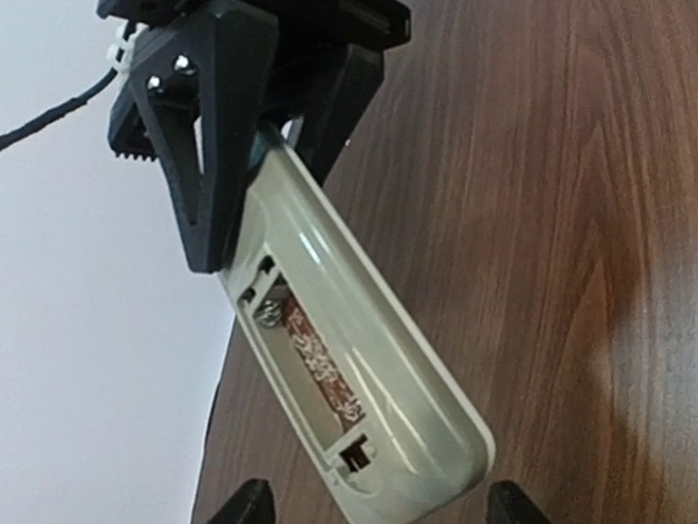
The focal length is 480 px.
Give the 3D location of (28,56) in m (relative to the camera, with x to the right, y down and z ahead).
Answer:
(-0.396, -0.247, 0.467)

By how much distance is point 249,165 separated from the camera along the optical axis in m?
0.135

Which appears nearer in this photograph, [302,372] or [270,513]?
[270,513]

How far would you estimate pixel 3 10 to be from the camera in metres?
0.445

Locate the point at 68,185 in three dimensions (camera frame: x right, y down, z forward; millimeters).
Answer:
(-327, -87, 494)

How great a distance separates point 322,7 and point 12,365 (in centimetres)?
51.5

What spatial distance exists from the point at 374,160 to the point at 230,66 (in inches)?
12.28

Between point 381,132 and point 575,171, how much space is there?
0.216 metres

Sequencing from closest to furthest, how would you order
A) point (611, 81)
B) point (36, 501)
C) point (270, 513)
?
point (270, 513) → point (611, 81) → point (36, 501)

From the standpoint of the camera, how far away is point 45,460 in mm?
445

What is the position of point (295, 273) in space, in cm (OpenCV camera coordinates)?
(-1.4, 0.3, 12.4)

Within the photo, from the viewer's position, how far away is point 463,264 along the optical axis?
0.294m

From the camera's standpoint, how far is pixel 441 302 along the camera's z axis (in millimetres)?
299

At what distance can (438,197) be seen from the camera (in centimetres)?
33.4

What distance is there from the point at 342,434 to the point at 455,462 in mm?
30

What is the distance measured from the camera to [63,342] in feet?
1.567

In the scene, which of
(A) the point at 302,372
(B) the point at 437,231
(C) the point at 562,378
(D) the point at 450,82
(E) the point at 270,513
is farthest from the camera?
(D) the point at 450,82

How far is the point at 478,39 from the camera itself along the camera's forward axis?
1.165 feet

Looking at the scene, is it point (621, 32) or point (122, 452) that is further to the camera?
point (122, 452)

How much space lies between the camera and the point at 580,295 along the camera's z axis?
0.724 feet

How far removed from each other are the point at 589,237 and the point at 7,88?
1.997ft

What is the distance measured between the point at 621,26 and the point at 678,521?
273 mm

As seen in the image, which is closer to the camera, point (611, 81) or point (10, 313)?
point (611, 81)
